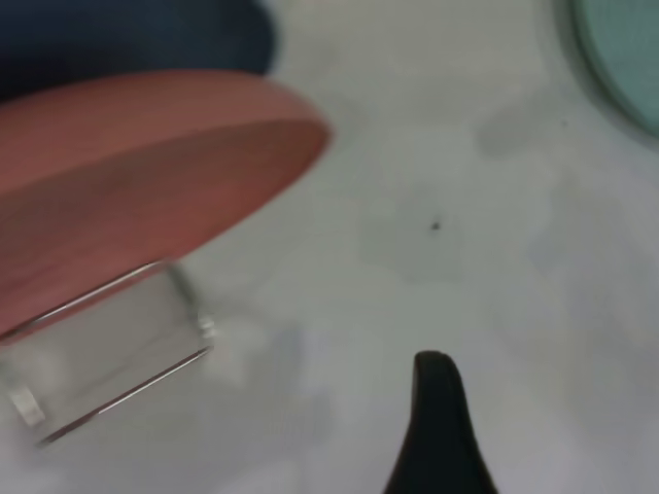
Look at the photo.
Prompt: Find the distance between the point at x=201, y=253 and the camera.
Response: roughly 32.9 centimeters

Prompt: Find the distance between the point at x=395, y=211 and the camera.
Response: roughly 36.9 centimeters

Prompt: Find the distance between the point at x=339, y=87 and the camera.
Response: roughly 36.7 centimeters

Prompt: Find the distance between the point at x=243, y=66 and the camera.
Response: roughly 35.0 centimeters

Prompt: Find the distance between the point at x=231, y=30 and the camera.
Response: roughly 35.0 centimeters

